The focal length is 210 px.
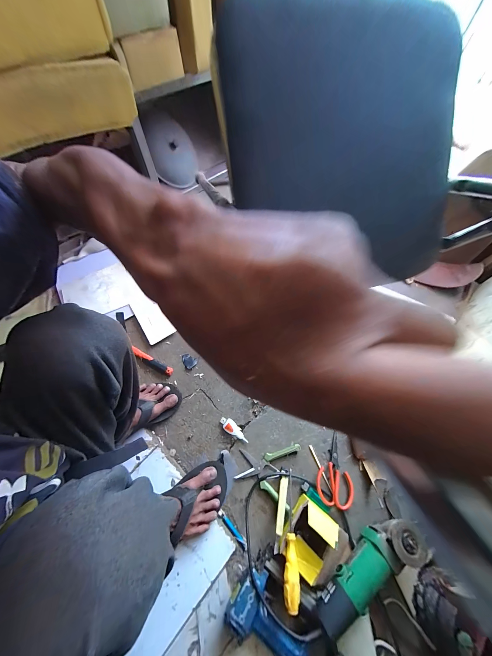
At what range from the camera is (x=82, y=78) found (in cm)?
44.4

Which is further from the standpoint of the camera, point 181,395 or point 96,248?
point 96,248

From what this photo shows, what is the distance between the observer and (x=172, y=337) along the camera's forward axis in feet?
2.266

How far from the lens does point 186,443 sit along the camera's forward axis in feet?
1.871

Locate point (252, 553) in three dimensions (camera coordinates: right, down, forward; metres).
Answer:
(0.014, 0.516, 0.472)

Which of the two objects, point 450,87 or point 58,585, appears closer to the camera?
point 58,585

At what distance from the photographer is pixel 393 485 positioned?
1.717 ft

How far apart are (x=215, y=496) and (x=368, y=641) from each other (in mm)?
391

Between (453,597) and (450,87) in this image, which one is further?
(453,597)

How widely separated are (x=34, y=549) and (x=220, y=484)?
45.2 centimetres

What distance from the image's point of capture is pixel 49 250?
184 millimetres

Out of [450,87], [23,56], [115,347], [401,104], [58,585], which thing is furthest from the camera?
[23,56]

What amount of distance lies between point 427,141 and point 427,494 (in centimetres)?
75.2

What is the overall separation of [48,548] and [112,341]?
7.21 inches

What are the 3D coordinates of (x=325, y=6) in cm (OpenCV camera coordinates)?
(9.6, -38.7, 24.9)

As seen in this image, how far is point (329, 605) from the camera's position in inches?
15.62

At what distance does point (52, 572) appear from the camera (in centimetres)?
13.3

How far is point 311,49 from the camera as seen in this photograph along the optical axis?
29.1 cm

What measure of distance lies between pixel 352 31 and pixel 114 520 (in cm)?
62.2

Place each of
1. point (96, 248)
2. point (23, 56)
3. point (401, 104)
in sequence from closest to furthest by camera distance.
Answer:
1. point (401, 104)
2. point (23, 56)
3. point (96, 248)

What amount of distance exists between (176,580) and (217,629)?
0.378 ft

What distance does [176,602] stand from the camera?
0.431 meters

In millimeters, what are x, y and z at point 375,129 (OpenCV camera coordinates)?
(256, -393, 410)
